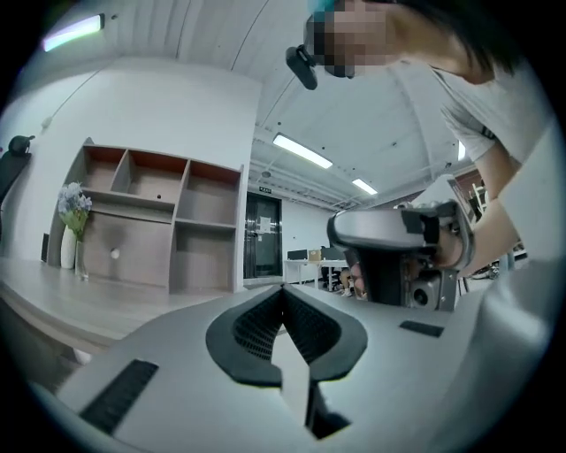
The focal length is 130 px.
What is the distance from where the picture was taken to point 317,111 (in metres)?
1.662

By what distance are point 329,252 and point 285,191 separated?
2334 mm

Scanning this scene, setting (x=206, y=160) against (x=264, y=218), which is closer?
(x=206, y=160)

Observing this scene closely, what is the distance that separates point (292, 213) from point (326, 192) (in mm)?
1316

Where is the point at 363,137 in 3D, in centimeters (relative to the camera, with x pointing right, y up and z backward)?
(152.5, 165.6, -203.9)

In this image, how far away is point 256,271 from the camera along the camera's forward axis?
11.495ft

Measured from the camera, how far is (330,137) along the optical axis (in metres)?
2.144

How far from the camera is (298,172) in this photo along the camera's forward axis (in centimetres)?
321.7

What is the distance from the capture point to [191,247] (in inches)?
20.65

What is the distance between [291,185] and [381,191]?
3.197 metres

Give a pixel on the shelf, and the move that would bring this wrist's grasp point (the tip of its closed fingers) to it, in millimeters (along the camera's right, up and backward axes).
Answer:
(160, 218), offset (-541, 82, -351)

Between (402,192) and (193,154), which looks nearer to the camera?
(193,154)

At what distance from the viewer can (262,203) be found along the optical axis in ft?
13.264

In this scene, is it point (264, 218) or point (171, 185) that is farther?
point (264, 218)

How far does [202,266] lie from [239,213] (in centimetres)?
29.5

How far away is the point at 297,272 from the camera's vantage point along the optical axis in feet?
12.693

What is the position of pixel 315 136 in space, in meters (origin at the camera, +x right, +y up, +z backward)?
(0.597, 1.616, -2.149)

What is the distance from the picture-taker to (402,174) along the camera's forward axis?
2.904 metres
